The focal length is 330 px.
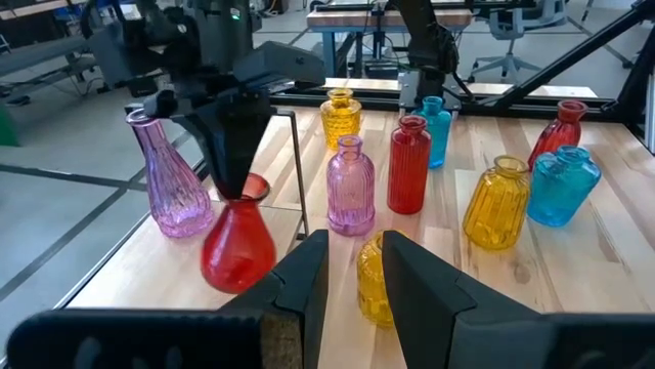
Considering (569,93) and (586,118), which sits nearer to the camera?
(586,118)

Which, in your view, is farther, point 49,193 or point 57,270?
point 49,193

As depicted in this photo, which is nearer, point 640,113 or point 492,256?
point 492,256

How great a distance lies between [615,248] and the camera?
0.397 meters

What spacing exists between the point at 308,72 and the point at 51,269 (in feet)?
6.222

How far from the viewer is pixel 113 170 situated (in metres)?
2.176

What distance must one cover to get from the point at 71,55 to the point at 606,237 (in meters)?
4.181

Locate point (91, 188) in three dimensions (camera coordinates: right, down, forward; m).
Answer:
(-1.476, 0.006, 2.037)

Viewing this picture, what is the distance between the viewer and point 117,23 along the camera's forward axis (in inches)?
7.65

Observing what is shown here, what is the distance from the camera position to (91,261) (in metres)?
1.556

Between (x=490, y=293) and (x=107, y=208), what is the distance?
2.215 metres

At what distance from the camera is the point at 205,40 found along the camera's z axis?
0.763ft

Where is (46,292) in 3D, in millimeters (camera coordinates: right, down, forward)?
(-1233, 459, 1428)

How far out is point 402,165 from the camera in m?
0.424

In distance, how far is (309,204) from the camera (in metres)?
0.497

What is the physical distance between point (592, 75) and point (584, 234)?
3.519 meters

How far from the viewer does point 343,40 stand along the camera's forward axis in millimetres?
2198
